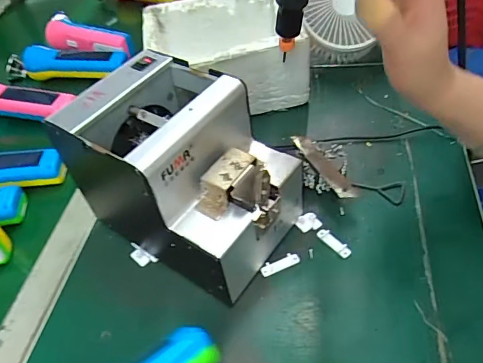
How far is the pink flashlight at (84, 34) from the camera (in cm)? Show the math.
Opposite edges: (44, 31), (133, 42)
Real size ≈ 15.1 cm
Apparent size = sqrt((133 - 44)^2 + (42 - 31)^2) = 90 px
Focal length ≈ 420 px
Depth = focal length * real size / apparent size = 420 * 15.1 / 90 = 70.5 cm
